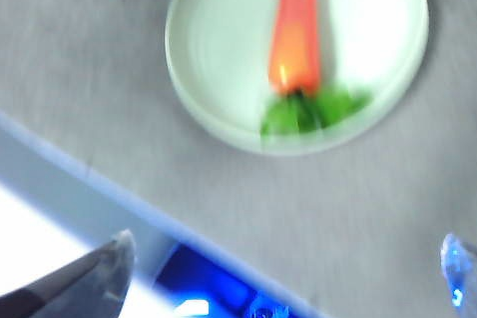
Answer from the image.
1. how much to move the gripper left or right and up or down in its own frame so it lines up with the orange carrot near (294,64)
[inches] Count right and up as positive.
[0.1, 0.9]
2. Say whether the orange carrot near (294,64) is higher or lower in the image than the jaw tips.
higher
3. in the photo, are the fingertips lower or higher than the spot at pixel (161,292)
higher
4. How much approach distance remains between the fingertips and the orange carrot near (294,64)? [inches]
7.7
